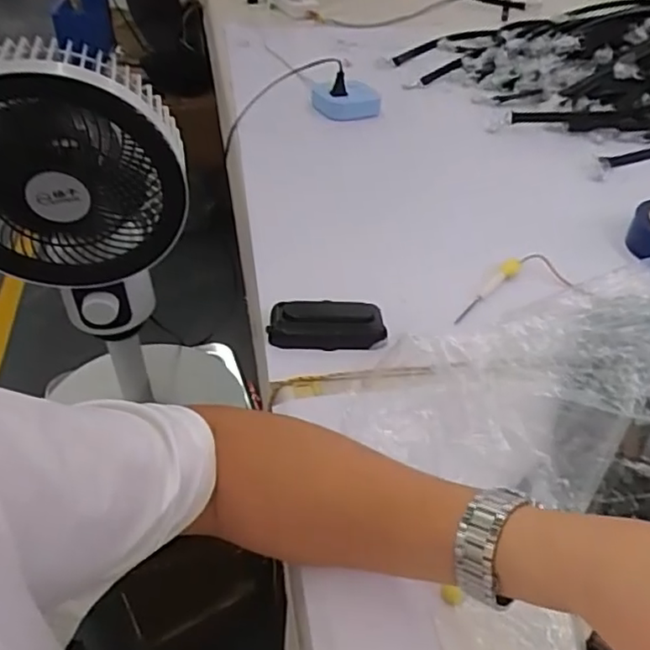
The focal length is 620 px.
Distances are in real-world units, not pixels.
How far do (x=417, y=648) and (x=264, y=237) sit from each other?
0.780 metres

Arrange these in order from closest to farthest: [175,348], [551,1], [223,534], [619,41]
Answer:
1. [223,534]
2. [175,348]
3. [619,41]
4. [551,1]

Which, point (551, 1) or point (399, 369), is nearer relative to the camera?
point (399, 369)

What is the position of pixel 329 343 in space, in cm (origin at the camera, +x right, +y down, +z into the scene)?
(0.4, 1.7, 56.1)

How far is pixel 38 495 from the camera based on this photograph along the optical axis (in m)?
0.282

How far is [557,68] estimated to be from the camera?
41.59 inches

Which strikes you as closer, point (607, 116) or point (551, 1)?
point (607, 116)

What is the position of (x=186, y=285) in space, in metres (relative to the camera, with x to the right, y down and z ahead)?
(-0.501, -0.145, 2.243)

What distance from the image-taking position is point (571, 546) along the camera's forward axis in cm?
28.4

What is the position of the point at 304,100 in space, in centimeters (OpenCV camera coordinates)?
(-3.4, -36.6, 100.7)

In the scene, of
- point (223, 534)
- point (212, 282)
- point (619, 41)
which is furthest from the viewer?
point (212, 282)

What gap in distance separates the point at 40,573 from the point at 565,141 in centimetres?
94.7

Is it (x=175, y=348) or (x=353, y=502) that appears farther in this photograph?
(x=175, y=348)

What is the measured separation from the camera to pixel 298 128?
39.99 inches

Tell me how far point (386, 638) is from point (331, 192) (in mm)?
799

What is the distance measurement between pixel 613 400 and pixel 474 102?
0.800m

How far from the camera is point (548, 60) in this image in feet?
3.500

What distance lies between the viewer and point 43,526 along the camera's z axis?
287 millimetres

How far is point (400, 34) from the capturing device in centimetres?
128.9

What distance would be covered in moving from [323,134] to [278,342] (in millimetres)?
568

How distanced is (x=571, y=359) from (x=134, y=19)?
80.25 inches

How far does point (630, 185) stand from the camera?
0.868 metres

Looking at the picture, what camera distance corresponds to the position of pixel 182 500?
14.32 inches
